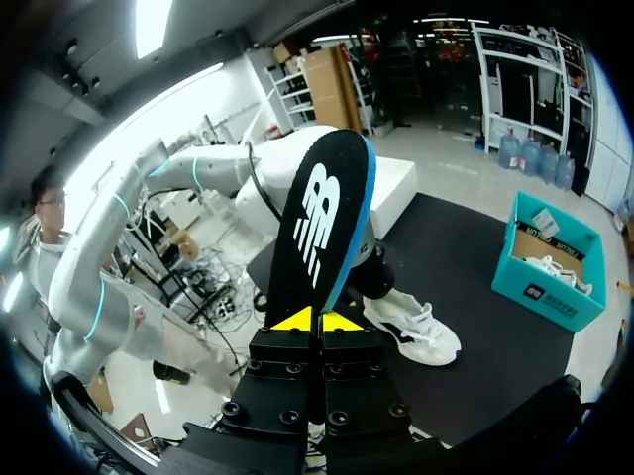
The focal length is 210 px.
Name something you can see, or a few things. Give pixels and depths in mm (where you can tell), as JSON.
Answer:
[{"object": "insole", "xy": [322, 228]}, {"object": "shoe", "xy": [411, 332], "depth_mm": 375}]

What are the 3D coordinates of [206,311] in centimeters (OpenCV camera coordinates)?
(-109.3, 75.8, 173.8)

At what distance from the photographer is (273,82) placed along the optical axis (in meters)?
3.998

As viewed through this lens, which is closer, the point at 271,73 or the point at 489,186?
the point at 489,186

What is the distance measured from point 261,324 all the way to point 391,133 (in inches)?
136.78

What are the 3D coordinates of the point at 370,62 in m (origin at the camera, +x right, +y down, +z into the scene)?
(0.865, -2.831, 2.543)

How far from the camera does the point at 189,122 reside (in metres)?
3.385

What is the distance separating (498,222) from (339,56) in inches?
131.89

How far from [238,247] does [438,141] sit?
10.430 ft

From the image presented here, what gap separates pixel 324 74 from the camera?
8.980 ft

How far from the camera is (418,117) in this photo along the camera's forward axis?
3.446m

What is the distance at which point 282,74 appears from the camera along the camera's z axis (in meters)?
4.062

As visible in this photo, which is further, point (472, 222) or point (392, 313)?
point (472, 222)

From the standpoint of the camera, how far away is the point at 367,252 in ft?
1.006

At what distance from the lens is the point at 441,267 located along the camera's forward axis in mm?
546

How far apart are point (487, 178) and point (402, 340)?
2314 mm

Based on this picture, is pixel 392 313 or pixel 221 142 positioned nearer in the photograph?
pixel 392 313

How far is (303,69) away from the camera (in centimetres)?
303.2
